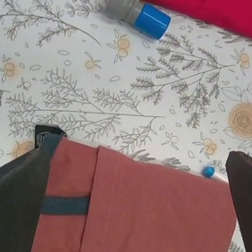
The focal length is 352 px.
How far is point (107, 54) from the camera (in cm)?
36.5
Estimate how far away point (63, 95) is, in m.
0.350
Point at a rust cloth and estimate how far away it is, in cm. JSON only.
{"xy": [129, 242], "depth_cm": 32.2}
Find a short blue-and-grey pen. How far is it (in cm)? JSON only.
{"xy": [138, 12], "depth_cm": 35.1}
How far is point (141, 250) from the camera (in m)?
0.324
